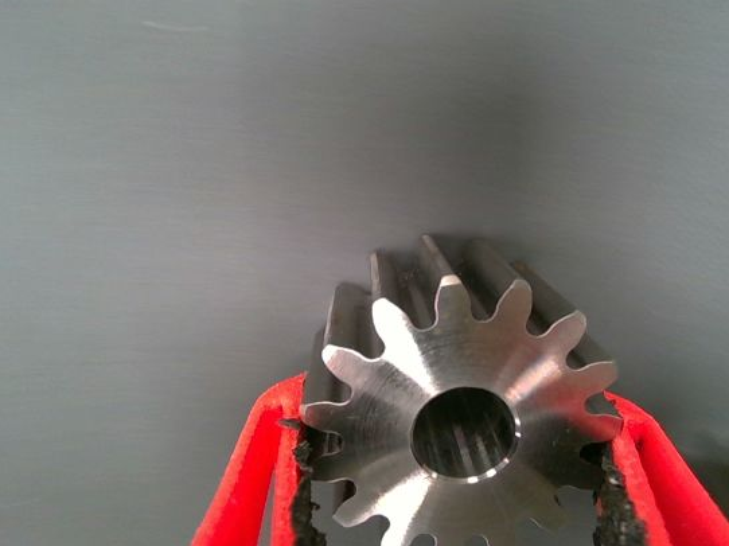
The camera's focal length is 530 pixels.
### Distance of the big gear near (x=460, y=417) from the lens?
0.084 m

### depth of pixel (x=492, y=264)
0.084 m

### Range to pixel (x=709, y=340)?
0.108 m

